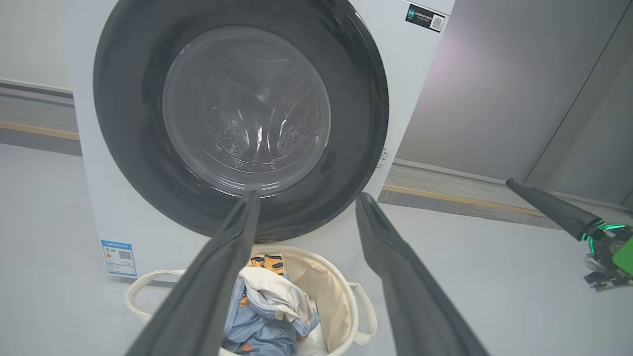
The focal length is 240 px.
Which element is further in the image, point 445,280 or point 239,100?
point 445,280

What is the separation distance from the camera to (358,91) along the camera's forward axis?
0.394 metres

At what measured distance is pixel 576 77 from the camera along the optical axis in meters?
1.340

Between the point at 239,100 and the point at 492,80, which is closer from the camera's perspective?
the point at 239,100

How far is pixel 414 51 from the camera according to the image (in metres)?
0.410

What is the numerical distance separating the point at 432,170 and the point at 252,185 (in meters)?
1.312

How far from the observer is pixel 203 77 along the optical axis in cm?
42.7

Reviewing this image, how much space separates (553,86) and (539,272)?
3.561ft

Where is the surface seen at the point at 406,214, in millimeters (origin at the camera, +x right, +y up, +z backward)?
(458, -217, -1213)

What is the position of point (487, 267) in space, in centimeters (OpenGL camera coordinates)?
(71.1, -39.8, -98.0)

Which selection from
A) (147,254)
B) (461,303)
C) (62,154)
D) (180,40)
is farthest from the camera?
(62,154)

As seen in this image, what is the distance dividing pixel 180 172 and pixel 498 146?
5.736 ft

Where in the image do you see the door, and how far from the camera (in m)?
(123,124), 0.397 m

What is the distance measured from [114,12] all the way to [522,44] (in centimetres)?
172.8

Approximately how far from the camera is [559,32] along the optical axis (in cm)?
122.4

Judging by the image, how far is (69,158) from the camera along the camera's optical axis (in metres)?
1.100

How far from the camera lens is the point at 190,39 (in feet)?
1.260

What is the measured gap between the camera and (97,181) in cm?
47.0
